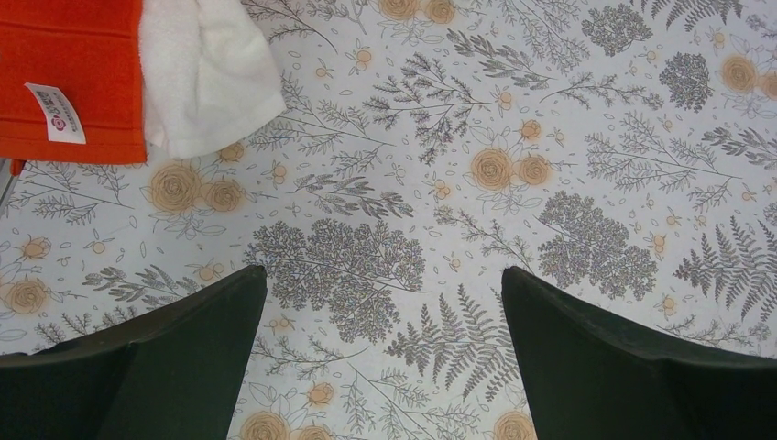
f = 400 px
Query: How far off is the white label seen at (66, 130) from whoever took this picture? In m, please.
Result: That's 0.32 m.
Query: Does the orange towel seen at (69, 38) lie left or right of the jaws?
Result: I'd say left.
Query: How much do the fingers need to go left or right to get in line with the white label seen at (66, 130)? In m, please.
Result: Best guess: 0.26 m left.
